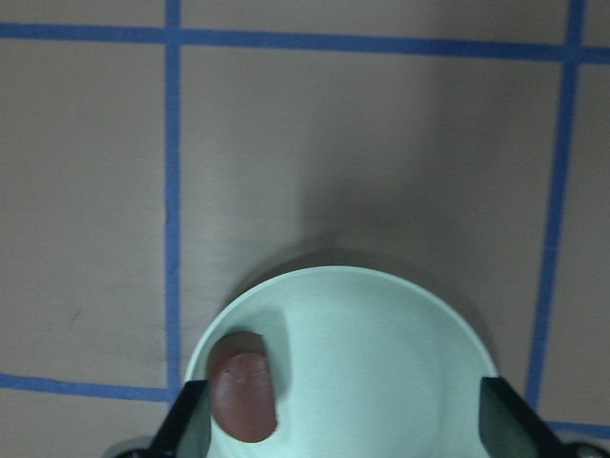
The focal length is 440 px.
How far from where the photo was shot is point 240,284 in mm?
293

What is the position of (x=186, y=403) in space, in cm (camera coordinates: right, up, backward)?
(-3.6, -5.1, -12.8)

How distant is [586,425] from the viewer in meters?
0.293

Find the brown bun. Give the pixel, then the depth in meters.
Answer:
(243, 395), 0.258 meters

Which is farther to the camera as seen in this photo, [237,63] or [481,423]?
[237,63]

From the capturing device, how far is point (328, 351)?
0.293 meters

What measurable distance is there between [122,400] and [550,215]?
31.3 centimetres

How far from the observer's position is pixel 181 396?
132 mm

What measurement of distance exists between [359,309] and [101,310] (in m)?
0.176

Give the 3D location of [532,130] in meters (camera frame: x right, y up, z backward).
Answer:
(0.135, 0.059, -0.267)

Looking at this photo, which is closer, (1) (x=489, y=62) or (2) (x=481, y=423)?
(2) (x=481, y=423)

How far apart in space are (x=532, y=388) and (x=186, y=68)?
0.305 metres

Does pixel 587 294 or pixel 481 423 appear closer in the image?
pixel 481 423

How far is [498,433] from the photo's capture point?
0.433 ft

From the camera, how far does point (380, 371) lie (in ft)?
0.959

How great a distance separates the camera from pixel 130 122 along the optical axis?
0.924 ft

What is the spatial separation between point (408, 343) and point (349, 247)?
0.073m

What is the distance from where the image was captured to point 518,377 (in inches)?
11.44
